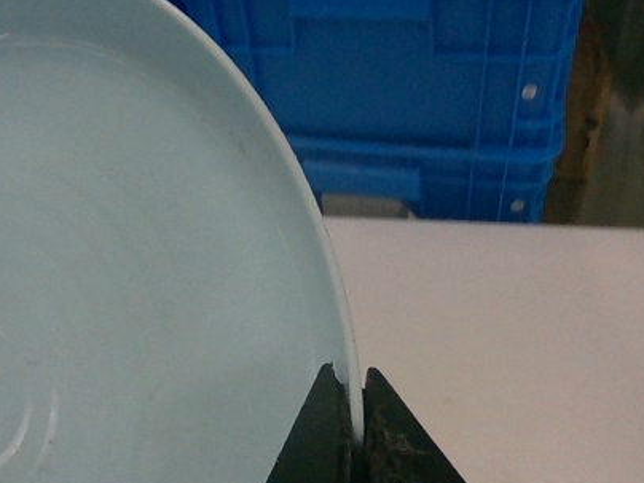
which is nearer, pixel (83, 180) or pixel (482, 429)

pixel (83, 180)

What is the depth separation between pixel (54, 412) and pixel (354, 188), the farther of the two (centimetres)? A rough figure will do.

44 cm

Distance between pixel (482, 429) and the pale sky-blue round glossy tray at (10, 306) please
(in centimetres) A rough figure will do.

32 cm

